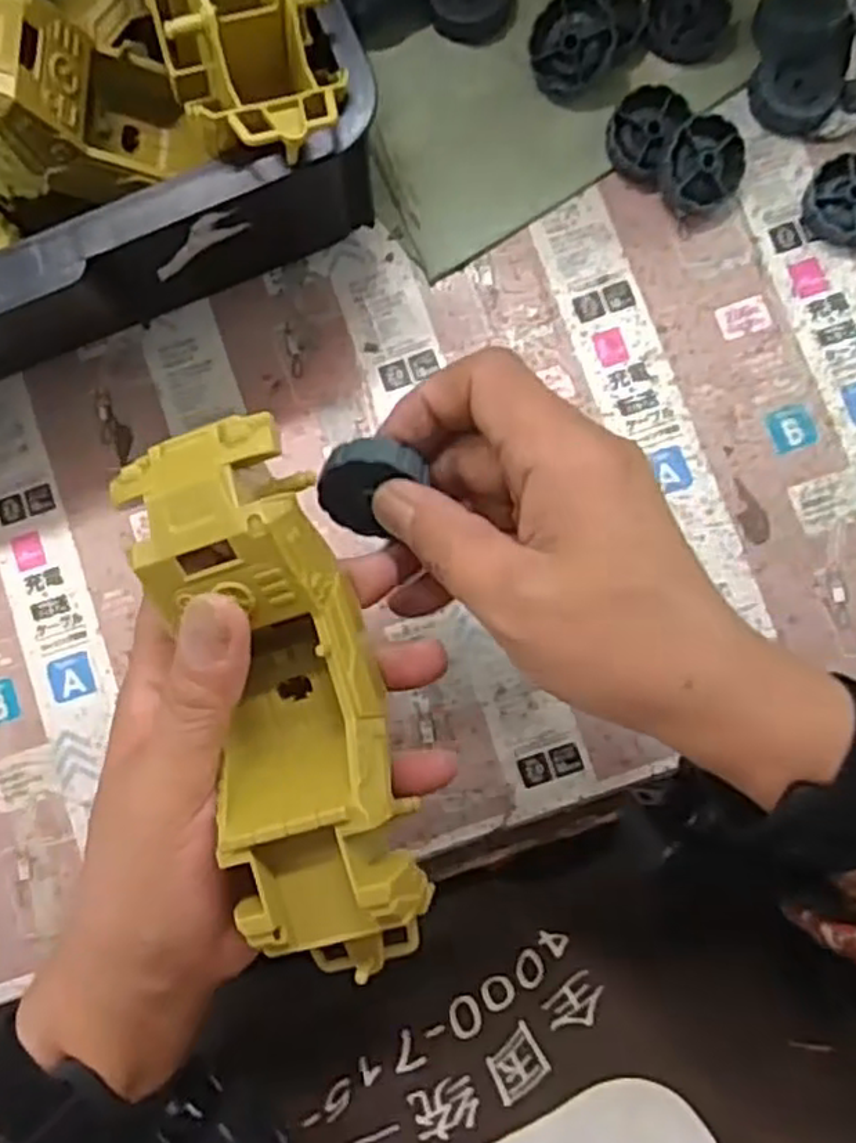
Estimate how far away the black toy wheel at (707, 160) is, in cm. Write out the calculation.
Edges: (701, 114), (701, 216)
True size ≈ 4.7 cm
Apparent size = 216 - 114 = 102 px
Focal length ≈ 870 px
Distance = focal length * true size / apparent size = 870 * 4.7 / 102 = 40.1 cm
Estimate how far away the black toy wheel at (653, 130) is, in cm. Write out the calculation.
Edges: (668, 86), (621, 177)
True size ≈ 4.7 cm
Apparent size = sqrt((668 - 621)^2 + (177 - 86)^2) = 102 px
Distance = focal length * true size / apparent size = 870 * 4.7 / 102 = 40.1 cm
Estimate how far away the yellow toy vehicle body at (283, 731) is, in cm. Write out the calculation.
Edges: (200, 426), (362, 983)
True size ≈ 17.8 cm
Apparent size = sqrt((362 - 200)^2 + (983 - 426)^2) = 580 px
Distance = focal length * true size / apparent size = 870 * 17.8 / 580 = 26.7 cm
